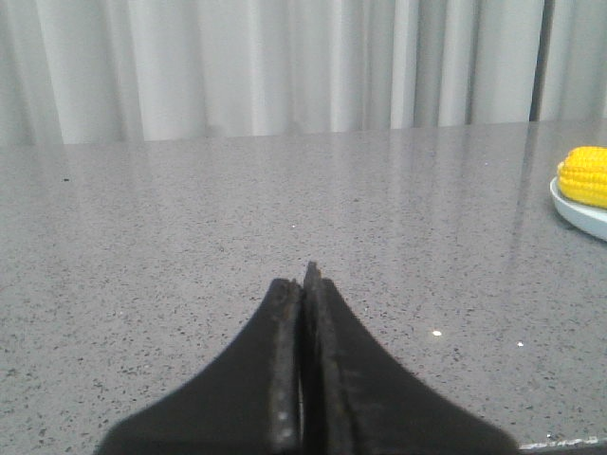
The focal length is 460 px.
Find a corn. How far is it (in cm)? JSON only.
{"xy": [582, 171], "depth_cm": 41.1}
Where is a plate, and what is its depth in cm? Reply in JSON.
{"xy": [589, 218], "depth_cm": 36.4}
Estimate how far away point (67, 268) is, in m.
0.354
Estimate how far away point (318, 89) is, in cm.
78.3
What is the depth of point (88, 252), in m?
0.380
